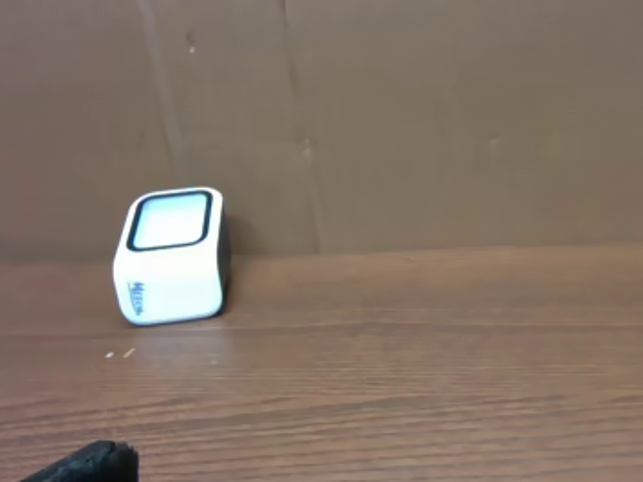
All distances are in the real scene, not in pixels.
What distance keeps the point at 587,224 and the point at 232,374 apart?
38.3 centimetres

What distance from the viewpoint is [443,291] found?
532 mm

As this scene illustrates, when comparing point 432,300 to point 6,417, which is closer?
point 6,417

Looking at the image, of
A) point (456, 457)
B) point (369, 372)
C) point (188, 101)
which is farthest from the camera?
point (188, 101)

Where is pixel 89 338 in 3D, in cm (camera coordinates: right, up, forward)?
(-19.9, -8.6, 55.0)

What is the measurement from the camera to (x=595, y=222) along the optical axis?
575 millimetres

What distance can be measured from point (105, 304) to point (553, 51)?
492mm

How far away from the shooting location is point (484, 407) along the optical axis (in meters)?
0.376

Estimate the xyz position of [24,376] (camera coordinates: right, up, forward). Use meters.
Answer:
(-0.231, -0.108, 0.504)

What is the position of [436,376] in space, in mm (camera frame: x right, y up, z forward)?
(84, -99, 416)

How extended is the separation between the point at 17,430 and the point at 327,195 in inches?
13.51

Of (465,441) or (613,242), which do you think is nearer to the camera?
(465,441)

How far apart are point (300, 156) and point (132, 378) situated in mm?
273

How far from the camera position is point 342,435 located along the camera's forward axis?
0.374m

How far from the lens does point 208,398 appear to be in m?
0.436

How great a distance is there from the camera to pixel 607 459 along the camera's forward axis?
31.5 centimetres

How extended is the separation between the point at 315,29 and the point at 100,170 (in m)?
0.290

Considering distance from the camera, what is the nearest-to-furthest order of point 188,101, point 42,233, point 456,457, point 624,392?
point 456,457 < point 624,392 < point 188,101 < point 42,233

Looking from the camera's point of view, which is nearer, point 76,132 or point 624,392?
point 624,392

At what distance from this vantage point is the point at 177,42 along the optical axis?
608 mm

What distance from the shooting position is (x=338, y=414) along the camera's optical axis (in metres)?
0.396

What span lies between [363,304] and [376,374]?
10.9 centimetres

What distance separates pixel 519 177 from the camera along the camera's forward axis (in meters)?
0.576
